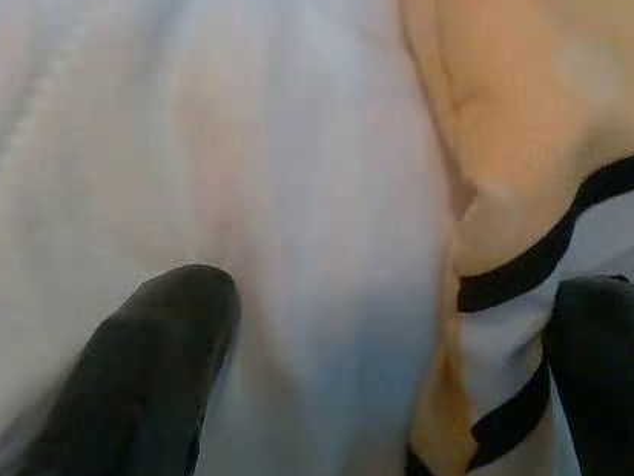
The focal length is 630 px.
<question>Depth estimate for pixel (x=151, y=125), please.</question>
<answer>Roughly 11.3 centimeters.</answer>
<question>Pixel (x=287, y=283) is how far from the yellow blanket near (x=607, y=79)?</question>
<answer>Roughly 5.8 centimeters.</answer>
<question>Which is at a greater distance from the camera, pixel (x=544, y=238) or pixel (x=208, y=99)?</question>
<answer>Pixel (x=208, y=99).</answer>
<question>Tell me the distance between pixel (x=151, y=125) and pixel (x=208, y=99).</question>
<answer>Roughly 1.1 centimeters.</answer>
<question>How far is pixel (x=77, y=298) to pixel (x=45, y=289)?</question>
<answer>Roughly 0.5 centimeters.</answer>
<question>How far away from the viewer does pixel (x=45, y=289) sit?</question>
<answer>Roughly 9.5 centimeters.</answer>
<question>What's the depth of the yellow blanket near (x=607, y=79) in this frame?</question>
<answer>Roughly 9.1 centimeters.</answer>
